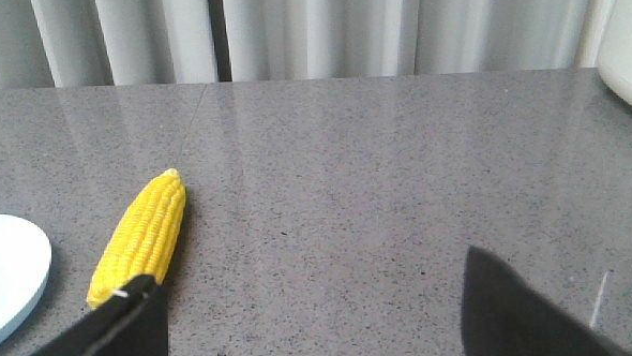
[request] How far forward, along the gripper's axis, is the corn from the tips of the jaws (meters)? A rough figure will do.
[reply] Around 0.25 m to go.
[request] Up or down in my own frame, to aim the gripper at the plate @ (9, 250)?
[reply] You'd move down.
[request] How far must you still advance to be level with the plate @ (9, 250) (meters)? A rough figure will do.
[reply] 0.30 m in the pointing direction.
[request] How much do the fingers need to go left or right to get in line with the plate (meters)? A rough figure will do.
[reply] 0.26 m left to line up with the plate.
